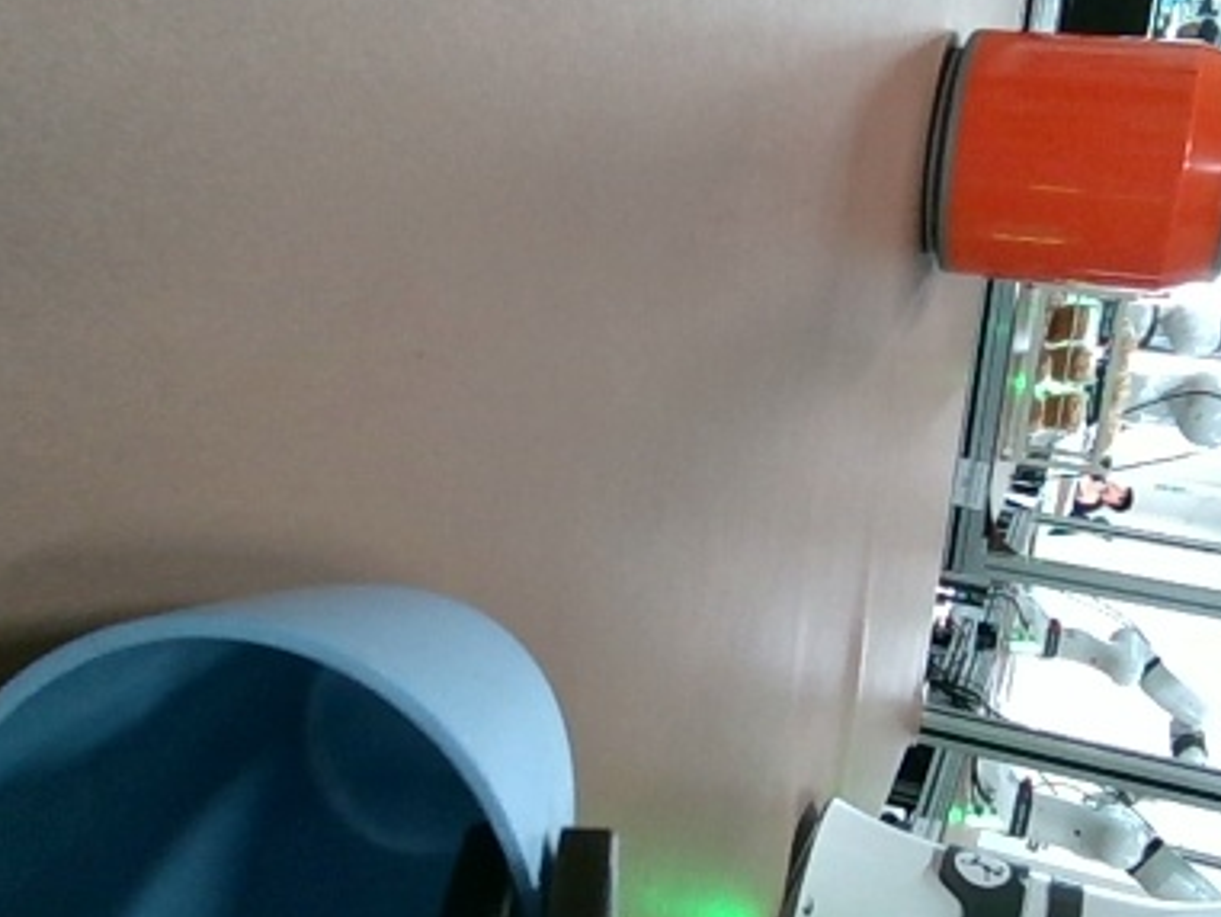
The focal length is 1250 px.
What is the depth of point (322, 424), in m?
0.242
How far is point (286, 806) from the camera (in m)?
0.233
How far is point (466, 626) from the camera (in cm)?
19.9
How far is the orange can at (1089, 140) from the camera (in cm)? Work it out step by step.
True span ≈ 17.6 cm
Edge pixels: (1076, 285), (1100, 36)
Apparent span = √((1100 − 1076)² + (285 − 36)²) = 250 px
Distance = focal length × true span ÷ apparent span = 1250 × 17.6 ÷ 250 = 88.0 cm
